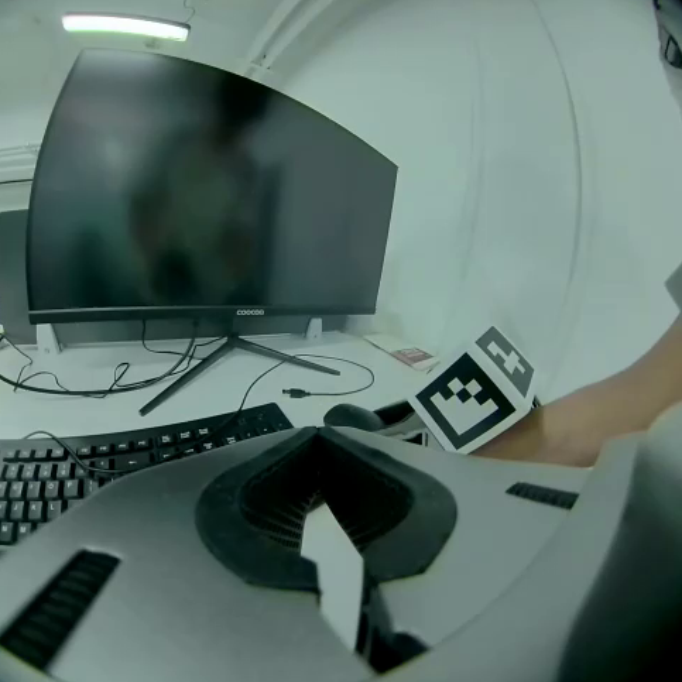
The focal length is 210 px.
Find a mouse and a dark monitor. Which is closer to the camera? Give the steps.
Mouse: at (345, 415), depth ≈ 25.4 cm
Dark monitor: at (191, 191), depth ≈ 21.6 cm
Compare the depths: 21.6 < 25.4
Answer: dark monitor
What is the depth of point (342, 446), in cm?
8.1
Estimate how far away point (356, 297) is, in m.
0.446
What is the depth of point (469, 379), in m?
0.127
